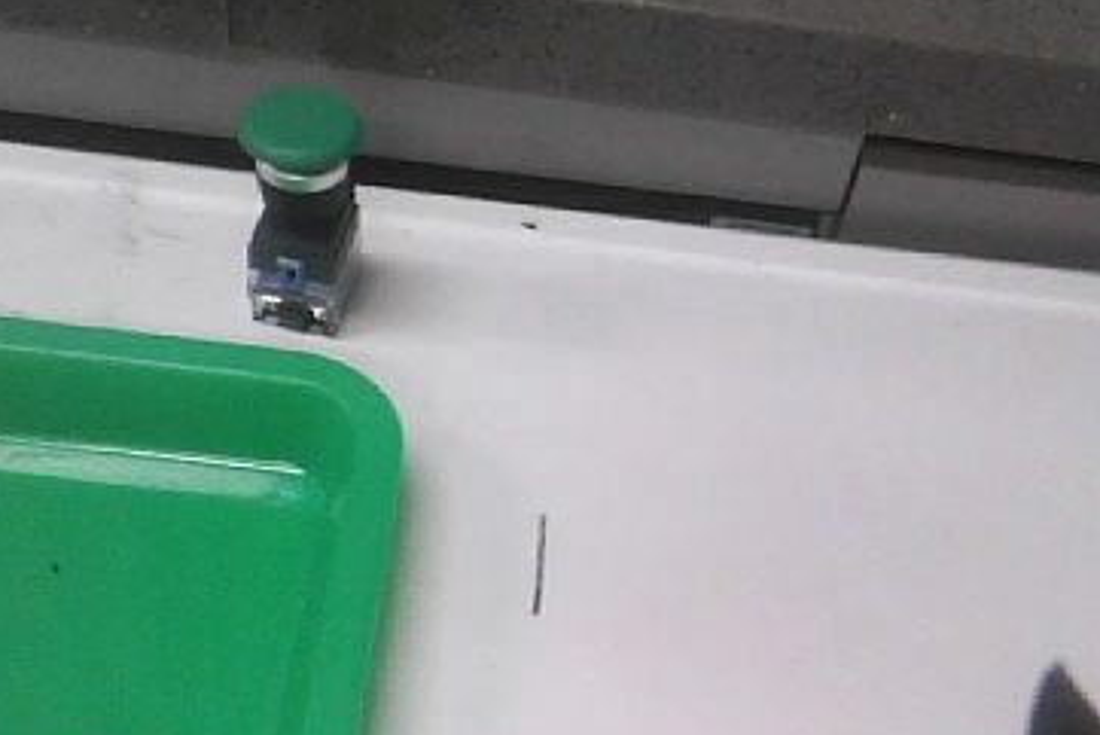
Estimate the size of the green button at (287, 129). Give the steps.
Real span ~ 3.7 cm
Edge pixels: (239, 129), (361, 129)
Span in pixels = 361 - 239 = 122 px
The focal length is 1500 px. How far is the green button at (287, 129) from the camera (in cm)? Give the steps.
Depth = focal length * real span / span in pixels = 1500 * 3.7 / 122 = 45.5 cm
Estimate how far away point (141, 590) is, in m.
0.434
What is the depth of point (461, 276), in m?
0.542
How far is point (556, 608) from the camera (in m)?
0.450
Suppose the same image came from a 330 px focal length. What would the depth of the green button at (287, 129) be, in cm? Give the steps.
Depth = focal length * real span / span in pixels = 330 * 3.7 / 122 = 10.0 cm
